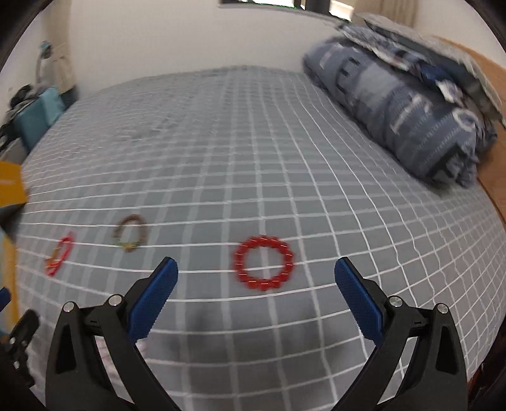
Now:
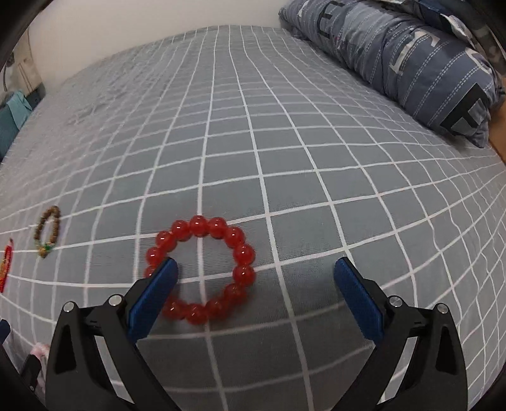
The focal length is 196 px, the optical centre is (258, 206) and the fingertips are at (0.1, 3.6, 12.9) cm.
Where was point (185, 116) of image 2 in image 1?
[238, 162]
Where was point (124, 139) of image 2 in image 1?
[192, 174]
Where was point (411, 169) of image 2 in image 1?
[388, 214]
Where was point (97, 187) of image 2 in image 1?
[179, 208]
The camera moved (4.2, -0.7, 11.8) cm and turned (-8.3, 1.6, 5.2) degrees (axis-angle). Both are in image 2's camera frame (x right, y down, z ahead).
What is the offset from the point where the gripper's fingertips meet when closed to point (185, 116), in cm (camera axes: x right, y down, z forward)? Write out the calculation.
In image 1: (238, 162)
Lens distortion: too large to triangulate
Depth by eye ≈ 23.1 cm
Right of the camera ≈ -10.0 cm
Down from the camera ≈ -12.2 cm
Offset = (right, down, depth) - fingertips = (-10.0, -12.2, 23.1) - (0.1, 3.6, 12.9) = (-10.1, -15.8, 10.2) cm
If I closed now, would that point be between the fingertips? no
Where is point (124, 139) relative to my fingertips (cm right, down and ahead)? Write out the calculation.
In image 1: (192, 174)
Lens distortion: too large to triangulate
Depth by eye ≈ 20.2 cm
Right of the camera ≈ -17.7 cm
Down from the camera ≈ -8.8 cm
Offset = (right, down, depth) - fingertips = (-17.7, -8.8, 20.2) - (0.1, 3.6, 12.9) = (-17.8, -12.4, 7.3) cm
If I closed now, would that point be between the fingertips? no
